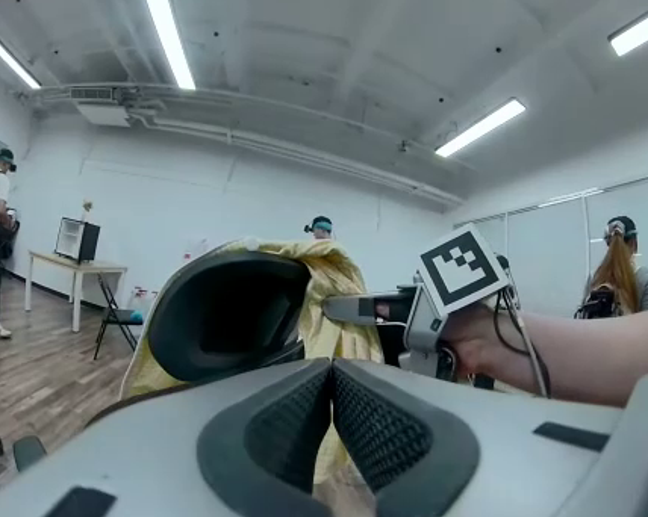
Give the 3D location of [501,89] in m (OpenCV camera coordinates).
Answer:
(2.321, -2.158, 2.057)

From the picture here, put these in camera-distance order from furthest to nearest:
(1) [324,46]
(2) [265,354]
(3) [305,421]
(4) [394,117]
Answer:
(4) [394,117]
(1) [324,46]
(2) [265,354]
(3) [305,421]

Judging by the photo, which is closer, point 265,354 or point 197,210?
point 265,354

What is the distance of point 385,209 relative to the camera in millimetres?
3779

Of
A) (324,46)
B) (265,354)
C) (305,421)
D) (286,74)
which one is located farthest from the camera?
(286,74)

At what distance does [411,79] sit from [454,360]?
3499 mm

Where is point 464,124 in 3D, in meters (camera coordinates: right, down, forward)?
(2.153, -2.030, 2.836)

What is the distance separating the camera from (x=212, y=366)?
0.243m

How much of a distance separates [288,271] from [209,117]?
381.6cm

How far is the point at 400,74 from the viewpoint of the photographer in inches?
94.29

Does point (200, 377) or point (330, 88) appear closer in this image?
point (200, 377)

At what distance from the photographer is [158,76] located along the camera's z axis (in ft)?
7.495

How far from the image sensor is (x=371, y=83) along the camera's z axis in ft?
8.683

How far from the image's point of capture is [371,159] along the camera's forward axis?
352.6 cm

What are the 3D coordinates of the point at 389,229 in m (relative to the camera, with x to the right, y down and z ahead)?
(1.123, -0.498, 3.781)

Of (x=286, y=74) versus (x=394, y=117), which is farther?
(x=394, y=117)

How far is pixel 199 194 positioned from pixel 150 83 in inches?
67.64

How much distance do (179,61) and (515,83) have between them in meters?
3.853

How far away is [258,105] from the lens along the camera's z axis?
283.2 centimetres

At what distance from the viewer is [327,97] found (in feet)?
9.947

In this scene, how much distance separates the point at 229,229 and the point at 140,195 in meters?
1.545

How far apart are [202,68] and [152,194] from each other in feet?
6.656

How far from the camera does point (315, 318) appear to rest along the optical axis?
258 millimetres
